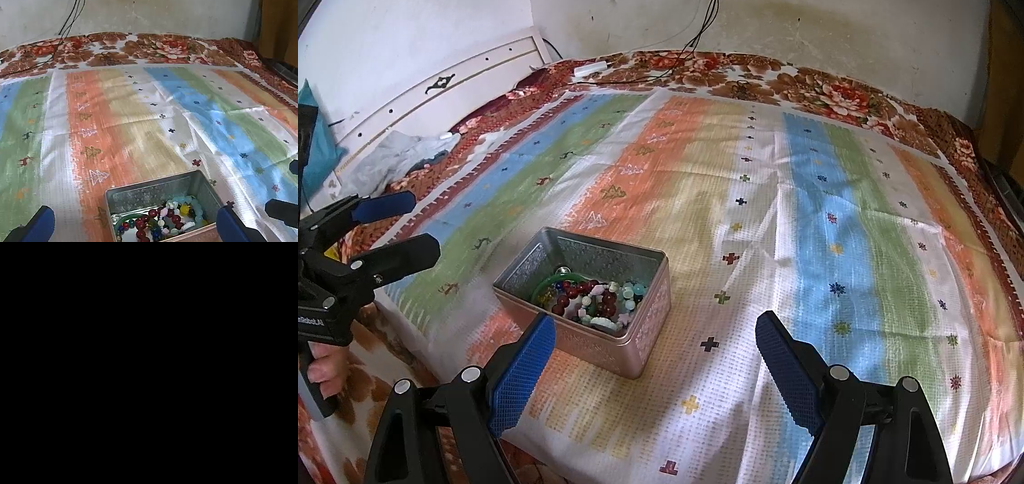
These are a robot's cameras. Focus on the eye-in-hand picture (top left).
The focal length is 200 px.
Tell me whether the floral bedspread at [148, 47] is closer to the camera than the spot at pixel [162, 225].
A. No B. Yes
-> A
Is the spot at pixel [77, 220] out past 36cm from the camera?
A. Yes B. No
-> B
